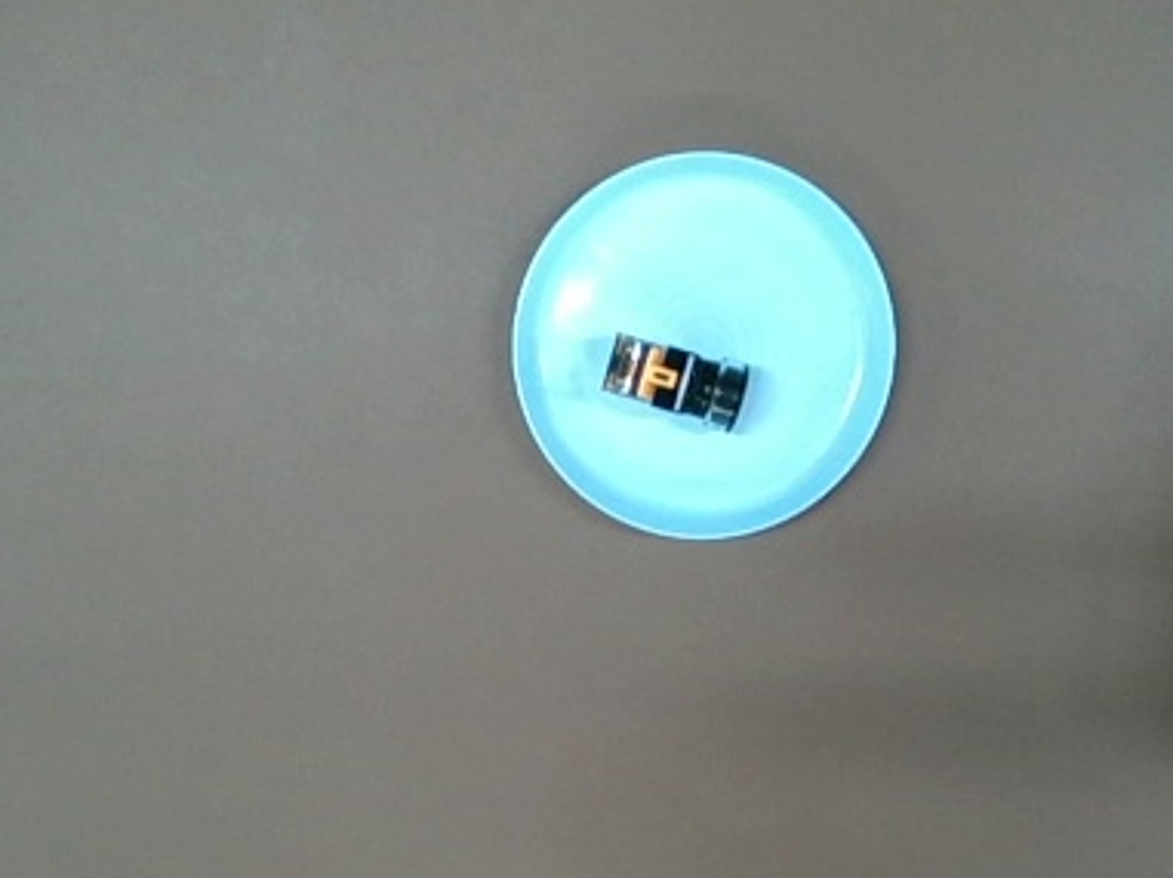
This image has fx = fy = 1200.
The light blue plate is approximately 18.4 centimetres in width.
Seen from the camera, the light blue plate lies at a depth of 58.3 centimetres.
